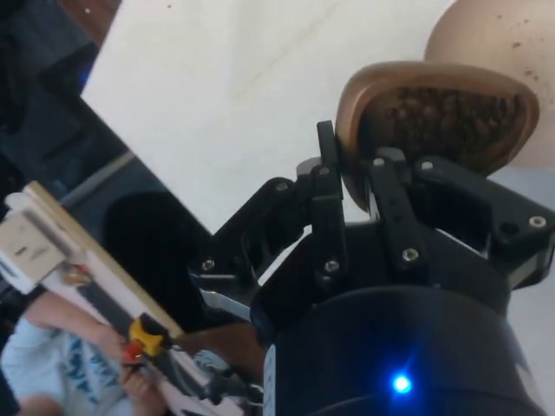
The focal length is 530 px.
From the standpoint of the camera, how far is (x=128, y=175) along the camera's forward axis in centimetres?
155.9

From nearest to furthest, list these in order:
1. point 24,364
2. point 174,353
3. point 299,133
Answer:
point 299,133, point 174,353, point 24,364

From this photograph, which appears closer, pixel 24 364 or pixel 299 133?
pixel 299 133

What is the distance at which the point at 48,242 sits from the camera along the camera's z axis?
1198 millimetres

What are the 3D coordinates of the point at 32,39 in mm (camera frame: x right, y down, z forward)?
(-937, -676, 2017)

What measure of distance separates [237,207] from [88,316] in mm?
1100

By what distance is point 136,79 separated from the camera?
1.935ft

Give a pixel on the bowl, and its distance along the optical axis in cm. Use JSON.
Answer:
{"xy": [493, 40], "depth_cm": 33.3}

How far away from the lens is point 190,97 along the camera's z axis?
55.6 centimetres

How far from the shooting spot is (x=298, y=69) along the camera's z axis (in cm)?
44.7

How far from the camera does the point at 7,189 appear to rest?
89.90 inches

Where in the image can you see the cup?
(434, 122)

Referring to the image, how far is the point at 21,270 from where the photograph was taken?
114.3cm

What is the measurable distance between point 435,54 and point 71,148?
1443mm

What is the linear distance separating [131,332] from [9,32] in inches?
57.65

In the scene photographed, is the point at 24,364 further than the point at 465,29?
Yes

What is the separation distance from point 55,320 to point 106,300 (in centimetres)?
32.3

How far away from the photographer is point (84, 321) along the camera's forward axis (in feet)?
5.114

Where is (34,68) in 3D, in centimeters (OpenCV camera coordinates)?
(-98.9, -60.0, 214.5)
